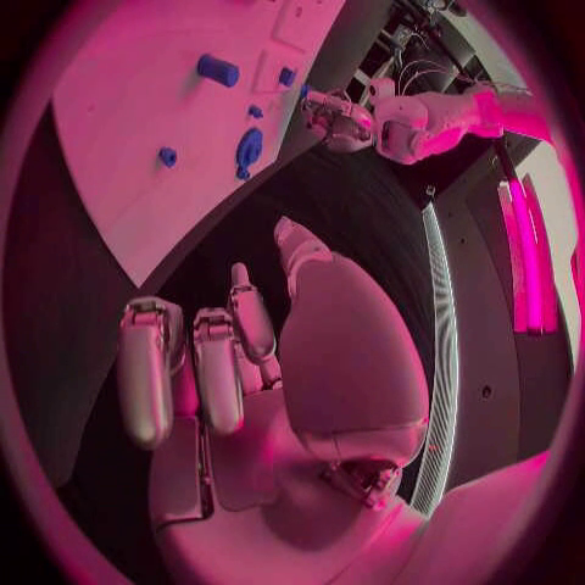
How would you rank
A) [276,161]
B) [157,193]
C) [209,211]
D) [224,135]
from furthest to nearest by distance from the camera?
1. [276,161]
2. [209,211]
3. [224,135]
4. [157,193]

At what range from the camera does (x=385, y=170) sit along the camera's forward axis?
1704 millimetres

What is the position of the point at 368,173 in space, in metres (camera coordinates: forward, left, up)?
(1.424, -0.837, 0.985)

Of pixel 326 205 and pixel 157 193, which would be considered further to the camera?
pixel 326 205

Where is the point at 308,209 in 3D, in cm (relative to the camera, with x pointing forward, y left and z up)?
(92.5, -12.3, 39.3)

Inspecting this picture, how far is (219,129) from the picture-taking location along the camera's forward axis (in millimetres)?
163

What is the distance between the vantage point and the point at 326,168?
113.8 cm

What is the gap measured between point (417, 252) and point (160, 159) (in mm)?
1903

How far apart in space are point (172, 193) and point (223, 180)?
0.361 feet

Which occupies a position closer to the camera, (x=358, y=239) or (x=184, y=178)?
(x=184, y=178)

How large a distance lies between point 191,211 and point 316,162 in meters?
1.193

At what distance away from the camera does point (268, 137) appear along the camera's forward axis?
28.0 cm

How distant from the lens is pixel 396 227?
1298 millimetres

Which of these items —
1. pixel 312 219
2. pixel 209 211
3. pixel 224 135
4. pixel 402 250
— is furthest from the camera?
pixel 402 250

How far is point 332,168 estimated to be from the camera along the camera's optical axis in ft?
3.840

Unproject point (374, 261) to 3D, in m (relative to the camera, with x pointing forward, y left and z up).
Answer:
(1.009, -0.581, 0.163)

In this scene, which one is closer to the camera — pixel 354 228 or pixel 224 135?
pixel 224 135

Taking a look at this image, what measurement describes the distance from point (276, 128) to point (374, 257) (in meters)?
0.968

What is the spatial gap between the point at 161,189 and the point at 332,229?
0.925m

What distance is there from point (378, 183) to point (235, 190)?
67.96 inches

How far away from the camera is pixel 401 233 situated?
1.304 meters

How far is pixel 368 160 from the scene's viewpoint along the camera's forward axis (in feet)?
5.131

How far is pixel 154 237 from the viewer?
0.552ft
